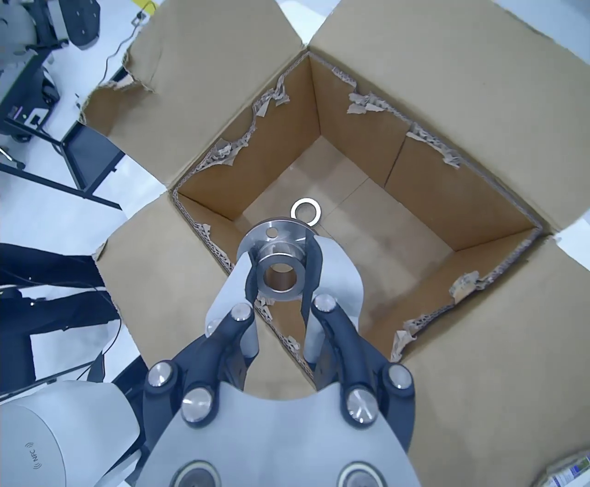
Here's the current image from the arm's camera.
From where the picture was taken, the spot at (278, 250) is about 0.120 m away.
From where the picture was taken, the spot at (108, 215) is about 1.176 m away.
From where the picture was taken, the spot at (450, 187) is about 0.228 m away.
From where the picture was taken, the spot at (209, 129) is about 0.260 m away.
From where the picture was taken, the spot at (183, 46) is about 0.219 m away.
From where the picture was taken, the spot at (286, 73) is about 0.254 m away.
